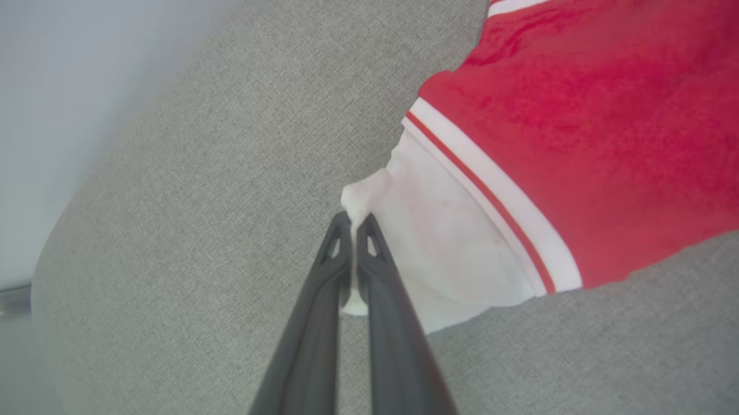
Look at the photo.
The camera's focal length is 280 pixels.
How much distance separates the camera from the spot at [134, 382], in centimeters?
21.2 cm
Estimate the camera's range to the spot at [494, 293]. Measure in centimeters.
13.9 cm
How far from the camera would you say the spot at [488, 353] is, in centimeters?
15.2 cm
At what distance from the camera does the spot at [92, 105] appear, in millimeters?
354 mm
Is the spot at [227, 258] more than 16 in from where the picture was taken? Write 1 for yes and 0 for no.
0
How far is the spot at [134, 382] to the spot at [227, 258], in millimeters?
137 mm
